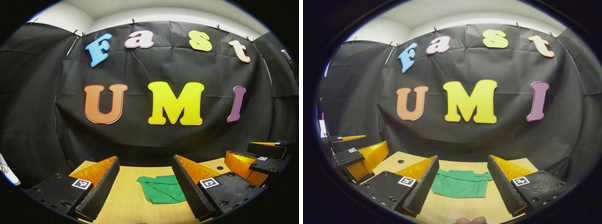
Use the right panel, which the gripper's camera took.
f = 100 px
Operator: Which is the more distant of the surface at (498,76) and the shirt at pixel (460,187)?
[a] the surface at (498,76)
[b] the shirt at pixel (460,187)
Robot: [a]
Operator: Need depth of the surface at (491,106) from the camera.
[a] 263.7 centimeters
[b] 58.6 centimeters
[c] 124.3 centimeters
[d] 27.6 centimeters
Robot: [b]
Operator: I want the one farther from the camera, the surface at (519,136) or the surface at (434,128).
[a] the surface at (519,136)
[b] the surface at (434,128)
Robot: [b]
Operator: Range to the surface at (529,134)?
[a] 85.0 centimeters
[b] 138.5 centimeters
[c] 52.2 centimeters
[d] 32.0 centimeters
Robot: [c]
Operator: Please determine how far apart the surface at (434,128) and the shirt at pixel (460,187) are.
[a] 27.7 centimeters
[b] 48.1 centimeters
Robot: [b]
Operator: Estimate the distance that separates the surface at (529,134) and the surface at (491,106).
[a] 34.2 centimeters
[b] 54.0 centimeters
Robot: [a]
